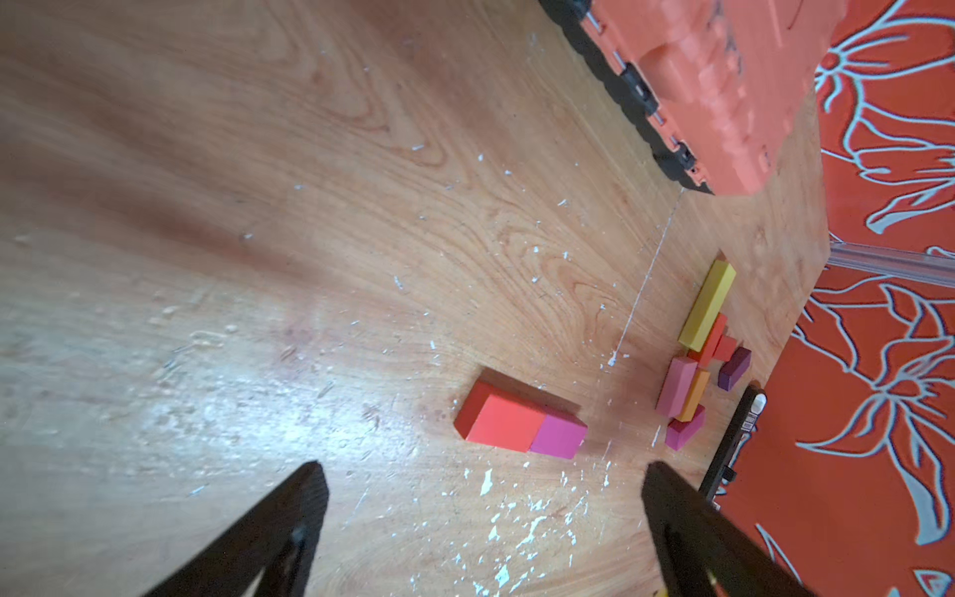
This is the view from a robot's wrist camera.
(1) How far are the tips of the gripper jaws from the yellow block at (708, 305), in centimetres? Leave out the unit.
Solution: 33.6
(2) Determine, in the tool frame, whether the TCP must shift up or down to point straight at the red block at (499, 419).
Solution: down
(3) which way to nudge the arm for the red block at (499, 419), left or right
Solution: right
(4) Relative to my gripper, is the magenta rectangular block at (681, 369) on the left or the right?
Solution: right
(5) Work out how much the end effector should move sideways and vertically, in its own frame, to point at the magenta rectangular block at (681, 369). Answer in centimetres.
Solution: right 20.7, down 14.0
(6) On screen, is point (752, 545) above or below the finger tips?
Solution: below
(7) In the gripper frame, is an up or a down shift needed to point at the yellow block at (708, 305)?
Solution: down
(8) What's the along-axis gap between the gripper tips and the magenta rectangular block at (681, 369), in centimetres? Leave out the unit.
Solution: 21.2
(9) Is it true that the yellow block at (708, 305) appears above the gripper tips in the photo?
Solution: yes
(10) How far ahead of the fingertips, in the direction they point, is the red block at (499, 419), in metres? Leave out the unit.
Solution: 0.085
